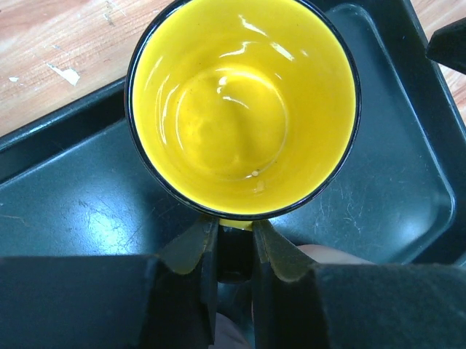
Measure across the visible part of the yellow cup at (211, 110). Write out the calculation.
Physical size ≈ 8.7 cm
Opposite edges: (126, 110), (360, 110)
Size in the image = 360 − 126 = 234 px
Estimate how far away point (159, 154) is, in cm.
11.3
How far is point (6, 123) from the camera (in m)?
0.159
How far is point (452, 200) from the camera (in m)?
0.252
